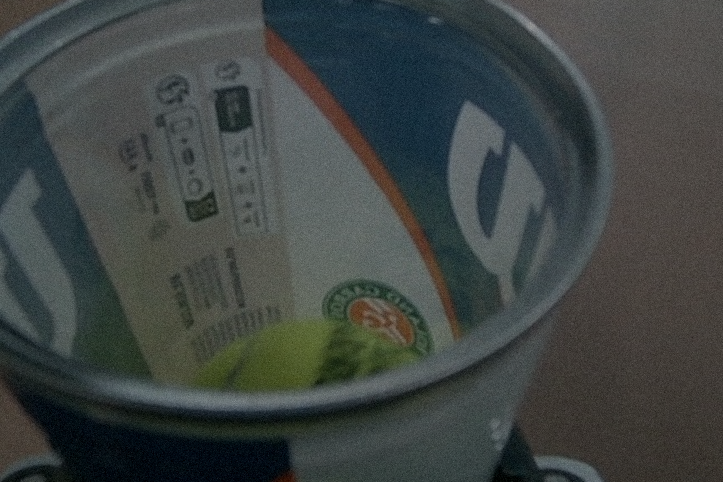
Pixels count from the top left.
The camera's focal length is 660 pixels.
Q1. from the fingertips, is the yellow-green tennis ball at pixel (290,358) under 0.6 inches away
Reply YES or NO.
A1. NO

